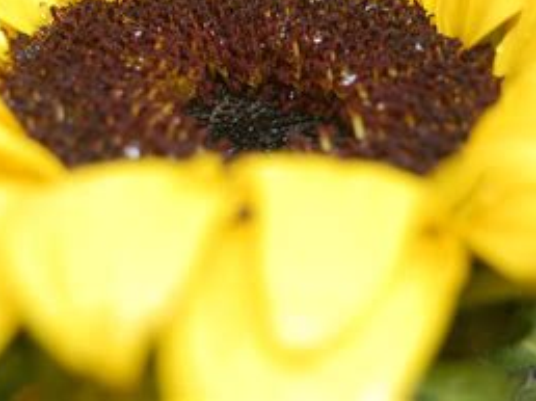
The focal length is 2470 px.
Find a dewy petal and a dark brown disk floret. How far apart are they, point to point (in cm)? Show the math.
Dewy petal: pixel (111, 260), depth ≈ 25.3 cm
Dark brown disk floret: pixel (246, 71), depth ≈ 36.4 cm
Difference in the image plane ≈ 2.4 cm
Depth difference = 36.4 - 25.3 = 11.1 cm
Total distance = √(difference in the image plane² + depth difference²) = √(2.4² + 11.1²) = 11.4 cm
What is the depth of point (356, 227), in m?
0.26
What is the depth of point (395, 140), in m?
0.33
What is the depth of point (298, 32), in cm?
36.4
